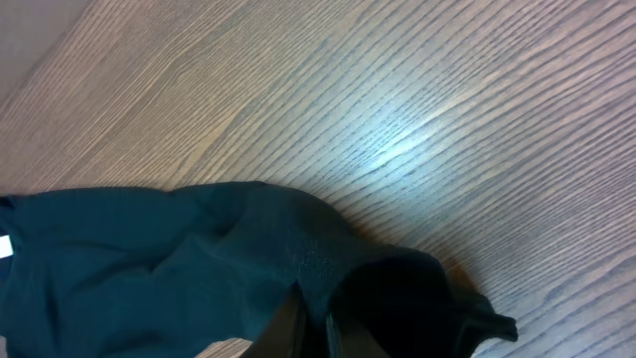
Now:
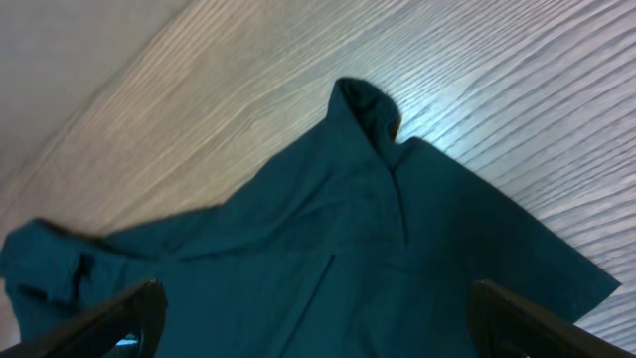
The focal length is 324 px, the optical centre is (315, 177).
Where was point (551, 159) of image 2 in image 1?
[427, 71]
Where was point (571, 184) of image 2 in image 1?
[445, 90]
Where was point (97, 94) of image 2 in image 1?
[34, 69]
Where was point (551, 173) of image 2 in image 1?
[428, 83]
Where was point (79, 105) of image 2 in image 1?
[16, 81]
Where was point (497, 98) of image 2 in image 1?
[381, 25]
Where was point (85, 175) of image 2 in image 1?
[25, 148]
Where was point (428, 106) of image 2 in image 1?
[326, 40]
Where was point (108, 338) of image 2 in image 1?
on the gripper
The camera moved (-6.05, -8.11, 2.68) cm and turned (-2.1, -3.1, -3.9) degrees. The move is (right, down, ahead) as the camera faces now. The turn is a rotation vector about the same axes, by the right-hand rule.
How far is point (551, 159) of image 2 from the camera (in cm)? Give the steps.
Same point in image 1: (427, 71)
Lens distortion: small
Without the rotation = (427, 71) rotated by (2.1, 3.1, 3.9) degrees = (456, 64)
Parallax in x = 456 - 551 = -95 px
Pixels from centre = 456 - 315 = 141 px
Depth = (focal length * move right - pixels from centre * move ahead) / parallax = (324 * (-6.05) - 141 * 2.68) / (-95) = (-1960.2 - 377.88) / (-95) = -2338.08 / (-95) = 24.6 cm
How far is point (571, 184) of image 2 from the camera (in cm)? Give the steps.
Same point in image 1: (445, 90)
Lens distortion: small
Without the rotation = (445, 90) rotated by (2.1, 3.1, 3.9) degrees = (474, 85)
Parallax in y = 85 - 184 = -99 px
Pixels from centre = 85 - 177 = -92 px
Depth = (focal length * move down - pixels from centre * move ahead) / parallax = (324 * (-8.11) - (-92) * 2.68) / (-99) = (-2627.64 - (-246.56)) / (-99) = -2381.08 / (-99) = 24.1 cm
